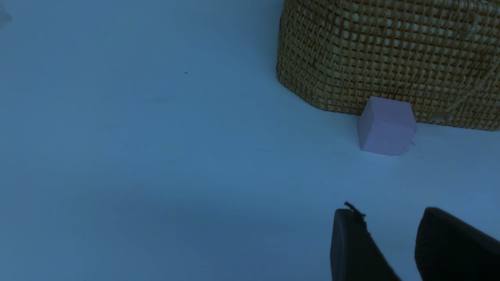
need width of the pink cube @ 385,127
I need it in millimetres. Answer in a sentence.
The pink cube @ 385,127 has a width of 51 mm.

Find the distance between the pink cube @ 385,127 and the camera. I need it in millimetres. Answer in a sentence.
As far as I can tell, the pink cube @ 385,127 is 286 mm from the camera.

